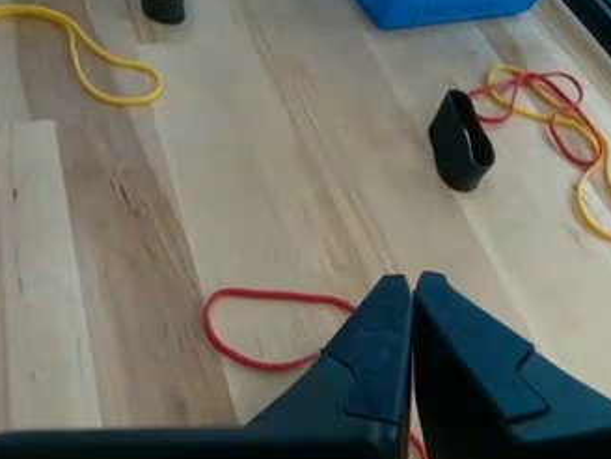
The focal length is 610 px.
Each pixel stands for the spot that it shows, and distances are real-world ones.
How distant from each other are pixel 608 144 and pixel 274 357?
0.805 feet

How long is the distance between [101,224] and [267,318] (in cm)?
8.0

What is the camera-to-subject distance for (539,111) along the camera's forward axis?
1.166 ft

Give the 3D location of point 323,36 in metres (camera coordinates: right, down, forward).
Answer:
(0.011, -0.116, 0.357)

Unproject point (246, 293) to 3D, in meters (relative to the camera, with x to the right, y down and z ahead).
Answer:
(-0.023, 0.026, 0.252)

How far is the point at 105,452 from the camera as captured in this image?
0.035m

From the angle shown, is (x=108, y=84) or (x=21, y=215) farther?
(x=108, y=84)

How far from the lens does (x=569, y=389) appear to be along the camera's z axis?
0.207ft

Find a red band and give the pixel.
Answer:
(265,325)

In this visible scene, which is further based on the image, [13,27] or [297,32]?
[297,32]

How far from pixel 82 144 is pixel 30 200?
36mm

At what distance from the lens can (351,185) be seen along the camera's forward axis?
0.970ft

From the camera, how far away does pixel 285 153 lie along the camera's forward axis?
0.981 feet

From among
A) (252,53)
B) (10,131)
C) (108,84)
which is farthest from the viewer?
(252,53)

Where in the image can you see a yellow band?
(17, 12)

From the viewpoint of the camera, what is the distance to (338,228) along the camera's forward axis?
28.0cm

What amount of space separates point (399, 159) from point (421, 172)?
13 mm

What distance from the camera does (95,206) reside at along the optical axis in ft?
0.865

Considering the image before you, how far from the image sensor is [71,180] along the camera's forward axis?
269mm
